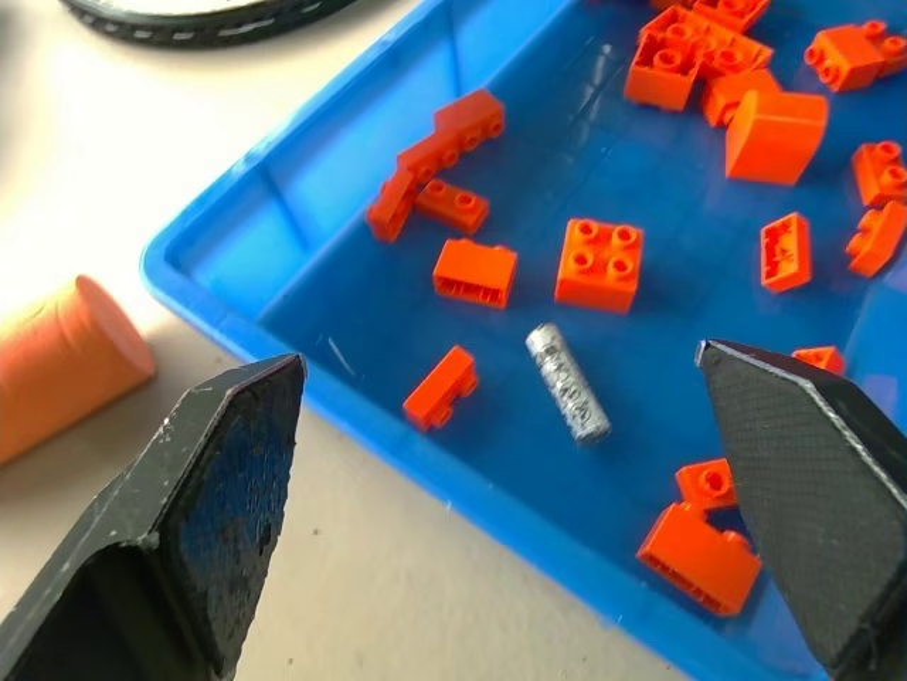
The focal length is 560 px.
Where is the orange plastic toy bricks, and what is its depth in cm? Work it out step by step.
Pixel: (598, 264)
Edges: (593, 309), (608, 223)
Apparent span = sqrt((608 - 593)^2 + (309 - 223)^2) = 87 px
Real span: about 3.5 cm
Distance from the camera = focal length * real span / apparent span = 560 * 3.5 / 87 = 22.5 cm
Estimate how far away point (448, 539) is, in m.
0.193
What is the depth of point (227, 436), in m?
0.067
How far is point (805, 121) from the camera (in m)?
0.224
